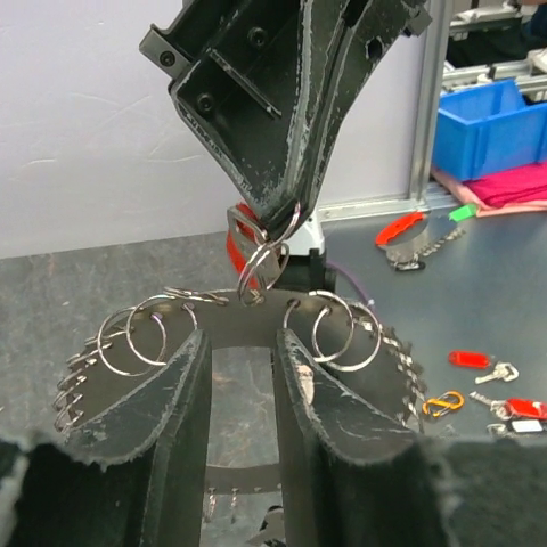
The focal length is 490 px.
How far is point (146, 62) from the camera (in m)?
0.754
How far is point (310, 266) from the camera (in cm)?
58.8
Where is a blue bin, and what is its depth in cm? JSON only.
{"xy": [499, 136], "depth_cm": 84.1}
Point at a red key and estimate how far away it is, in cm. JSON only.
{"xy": [468, 359], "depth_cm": 62.9}
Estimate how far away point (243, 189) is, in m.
0.150
